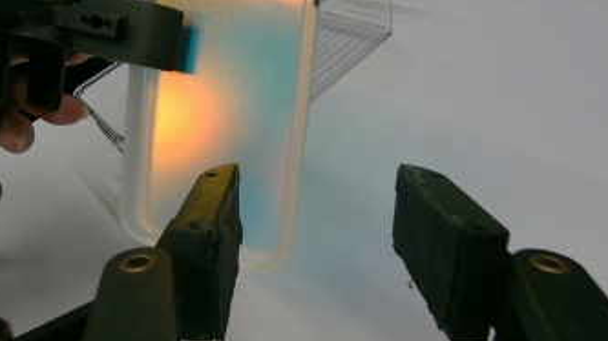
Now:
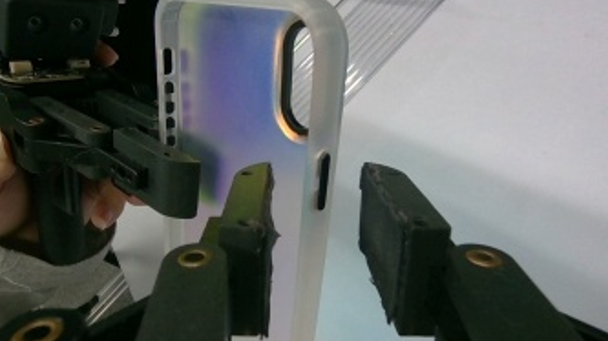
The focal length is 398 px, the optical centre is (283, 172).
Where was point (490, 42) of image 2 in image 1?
[430, 85]
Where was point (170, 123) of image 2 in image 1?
moved
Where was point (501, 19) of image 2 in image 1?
[440, 65]
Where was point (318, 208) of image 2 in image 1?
moved
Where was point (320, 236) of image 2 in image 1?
moved
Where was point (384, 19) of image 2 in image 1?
[328, 44]
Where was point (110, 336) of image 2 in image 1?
on the gripper
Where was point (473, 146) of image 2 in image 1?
hidden
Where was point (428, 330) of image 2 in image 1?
on the gripper
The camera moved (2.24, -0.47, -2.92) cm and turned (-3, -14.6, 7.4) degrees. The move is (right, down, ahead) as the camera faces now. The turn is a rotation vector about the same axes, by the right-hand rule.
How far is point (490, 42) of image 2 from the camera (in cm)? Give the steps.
Match in image 1: (430, 85)
Lens distortion: small
With the camera's turn undone = (430, 85) rotated by (3, 14.6, -7.4) degrees = (547, 21)
Shift in x = 547 - 490 = 57 px
Pixels from centre = 547 - 283 = 264 px
Depth = (focal length * move right - pixels from centre * move ahead) / shift = (398 * 2.24 - 264 * (-2.92)) / 57 = (891.52 - (-770.88)) / 57 = 1662.4 / 57 = 29.2 cm
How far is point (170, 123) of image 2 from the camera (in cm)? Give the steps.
Match in image 1: it moved, so can't triangulate
Depth by eye ≈ 15.1 cm
